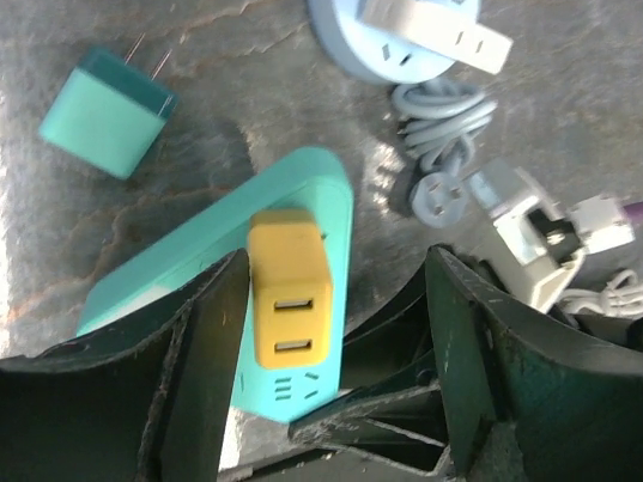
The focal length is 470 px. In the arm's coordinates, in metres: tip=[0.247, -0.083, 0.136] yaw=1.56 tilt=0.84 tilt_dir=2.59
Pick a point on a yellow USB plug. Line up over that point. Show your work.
Yellow USB plug: at (285, 245)
Where the gripper would land: (322, 248)
Gap right in the picture ≈ -0.010 m
Gap up in the picture ≈ 0.000 m
Picture right, in the arm's axes = (cos(yaw), sin(yaw)) = (cos(1.56), sin(1.56)) = (0.011, 1.000)
Picture up, in the arm's axes = (-sin(yaw), cos(yaw)) = (-1.000, 0.011)
Move = gap right × picture right + gap up × picture up = -0.010 × (0.011, 1.000) + 0.000 × (-1.000, 0.011) = (0.000, -0.010) m
Target = tip + move = (0.247, -0.083) + (0.000, -0.010) = (0.247, -0.093) m
Length of the move = √(0.000² + (-0.010)²) = 0.010 m
Lined up before moving (within 0.02 m)? 0.010 < 0.02, so yes
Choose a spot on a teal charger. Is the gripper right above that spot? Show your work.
Teal charger: at (110, 111)
Where the gripper would land: (322, 248)
Gap right in the picture ≈ -0.054 m
Gap up in the picture ≈ 0.044 m
Picture right, in the arm's axes = (cos(yaw), sin(yaw)) = (cos(1.56), sin(1.56)) = (0.011, 1.000)
Picture up, in the arm's axes = (-sin(yaw), cos(yaw)) = (-1.000, 0.011)
Move = gap right × picture right + gap up × picture up = -0.054 × (0.011, 1.000) + 0.044 × (-1.000, 0.011) = (-0.045, -0.054) m
Target = tip + move = (0.247, -0.083) + (-0.045, -0.054) = (0.202, -0.137) m
Length of the move = √((-0.045)² + (-0.054)²) = 0.070 m
Lined up (within 0.02 m)? 0.070 ≥ 0.02, so no
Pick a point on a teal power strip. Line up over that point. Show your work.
Teal power strip: at (307, 180)
Where the gripper would land: (322, 248)
Gap right in the picture ≈ 0.006 m (as if seen from straight overhead; perspective puts the point's pixel left of the landing spot)
Gap up in the picture ≈ 0.019 m
Picture right, in the arm's axes = (cos(yaw), sin(yaw)) = (cos(1.56), sin(1.56)) = (0.011, 1.000)
Picture up, in the arm's axes = (-sin(yaw), cos(yaw)) = (-1.000, 0.011)
Move = gap right × picture right + gap up × picture up = 0.006 × (0.011, 1.000) + 0.019 × (-1.000, 0.011) = (-0.019, 0.006) m
Target = tip + move = (0.247, -0.083) + (-0.019, 0.006) = (0.228, -0.077) m
Length of the move = √((-0.019)² + 0.006²) = 0.01992 m
Lined up before moving (within 0.02 m)? 0.01992 < 0.02, so yes
